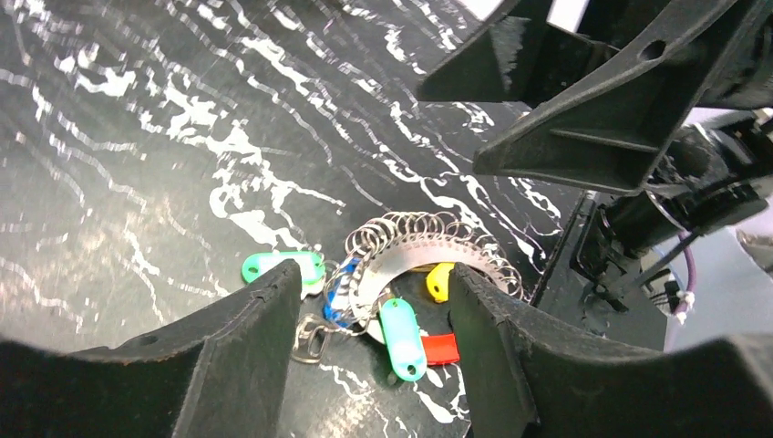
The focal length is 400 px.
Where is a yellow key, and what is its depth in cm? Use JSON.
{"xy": [438, 274], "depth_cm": 28.2}
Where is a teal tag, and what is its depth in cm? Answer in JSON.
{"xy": [396, 312], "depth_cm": 24.0}
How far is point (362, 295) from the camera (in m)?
0.249
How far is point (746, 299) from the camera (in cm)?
49.5
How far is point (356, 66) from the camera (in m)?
0.393
